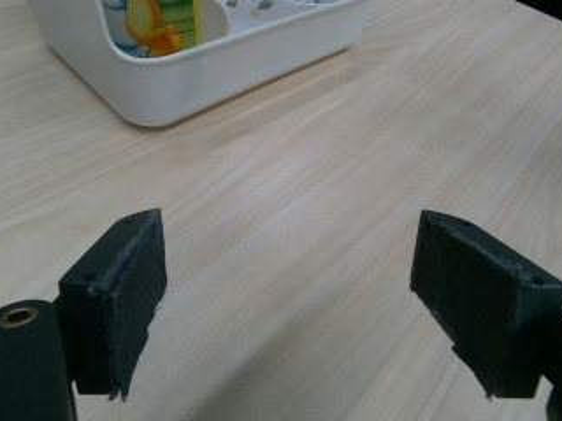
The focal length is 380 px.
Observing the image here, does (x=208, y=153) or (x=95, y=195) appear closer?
(x=95, y=195)

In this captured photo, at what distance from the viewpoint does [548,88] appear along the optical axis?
340 millimetres

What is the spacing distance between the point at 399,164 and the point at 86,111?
0.19m

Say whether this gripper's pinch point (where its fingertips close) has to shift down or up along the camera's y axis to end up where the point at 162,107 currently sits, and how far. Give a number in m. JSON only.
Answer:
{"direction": "up", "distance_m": 0.064}

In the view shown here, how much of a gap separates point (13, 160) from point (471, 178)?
0.27 meters

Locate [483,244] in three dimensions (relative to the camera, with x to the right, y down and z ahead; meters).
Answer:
(0.042, 0.007, 0.082)

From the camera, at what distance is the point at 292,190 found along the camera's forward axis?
212 millimetres

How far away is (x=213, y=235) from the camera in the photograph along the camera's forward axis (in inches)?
7.23

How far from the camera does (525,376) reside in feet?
0.24

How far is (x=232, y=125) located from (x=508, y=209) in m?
0.17

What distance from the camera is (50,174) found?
186 mm

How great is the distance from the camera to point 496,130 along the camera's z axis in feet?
0.94

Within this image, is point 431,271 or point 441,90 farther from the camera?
point 441,90

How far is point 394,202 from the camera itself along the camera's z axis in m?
0.22

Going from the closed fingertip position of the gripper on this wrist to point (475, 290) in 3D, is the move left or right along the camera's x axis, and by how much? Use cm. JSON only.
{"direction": "right", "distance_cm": 3.8}

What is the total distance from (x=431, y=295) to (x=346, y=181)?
134 mm

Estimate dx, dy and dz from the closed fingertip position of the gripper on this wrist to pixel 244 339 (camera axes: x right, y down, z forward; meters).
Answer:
(-0.017, 0.046, 0.043)

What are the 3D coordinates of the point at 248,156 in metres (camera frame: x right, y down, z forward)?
(-0.019, -0.031, 0.221)

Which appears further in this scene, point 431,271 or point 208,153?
point 208,153

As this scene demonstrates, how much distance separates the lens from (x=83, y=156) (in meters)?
0.20

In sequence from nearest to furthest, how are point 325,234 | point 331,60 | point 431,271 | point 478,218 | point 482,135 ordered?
point 431,271, point 325,234, point 478,218, point 482,135, point 331,60

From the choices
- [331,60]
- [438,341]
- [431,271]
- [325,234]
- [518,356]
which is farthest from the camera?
[331,60]

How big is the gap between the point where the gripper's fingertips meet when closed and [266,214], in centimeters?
8.5

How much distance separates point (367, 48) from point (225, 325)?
26.8 centimetres

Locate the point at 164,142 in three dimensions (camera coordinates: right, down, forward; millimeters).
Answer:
(-67, -39, 215)

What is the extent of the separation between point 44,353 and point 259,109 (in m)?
0.21

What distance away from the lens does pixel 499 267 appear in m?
0.07
